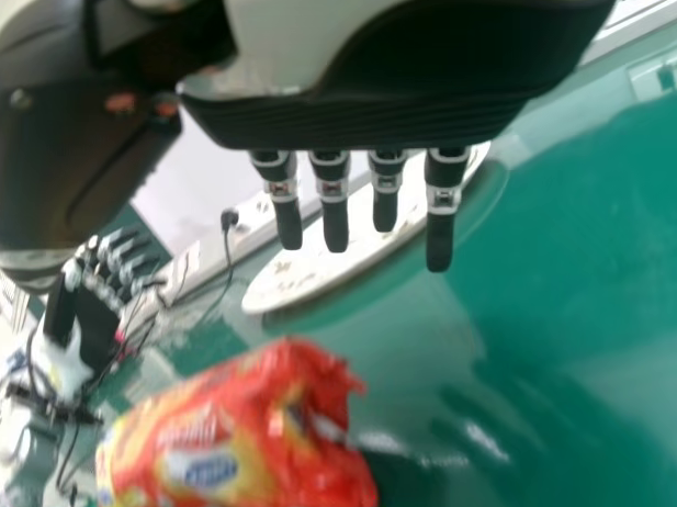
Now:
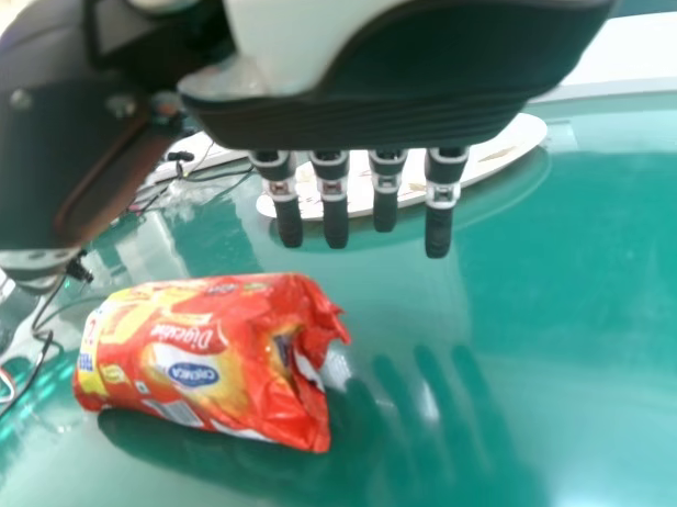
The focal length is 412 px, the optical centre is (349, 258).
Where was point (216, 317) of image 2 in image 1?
[217, 404]
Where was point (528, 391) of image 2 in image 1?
[570, 373]
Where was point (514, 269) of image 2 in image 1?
[509, 269]
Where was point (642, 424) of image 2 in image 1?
out of view
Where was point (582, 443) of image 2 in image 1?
[648, 399]
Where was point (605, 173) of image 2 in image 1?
[561, 152]
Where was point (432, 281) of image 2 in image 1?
[434, 311]
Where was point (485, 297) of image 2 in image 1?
[491, 305]
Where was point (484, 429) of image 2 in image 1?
[541, 430]
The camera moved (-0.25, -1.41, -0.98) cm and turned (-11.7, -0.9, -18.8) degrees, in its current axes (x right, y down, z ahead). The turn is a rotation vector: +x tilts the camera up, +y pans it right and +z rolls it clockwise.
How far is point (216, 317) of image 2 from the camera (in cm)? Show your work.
Same point in image 1: (217, 404)
Lens distortion: too large to triangulate
Depth by eye ≈ 14.0 cm
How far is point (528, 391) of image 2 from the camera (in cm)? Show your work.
Same point in image 1: (570, 373)
Lens distortion: too large to triangulate
Depth by eye ≈ 14.0 cm
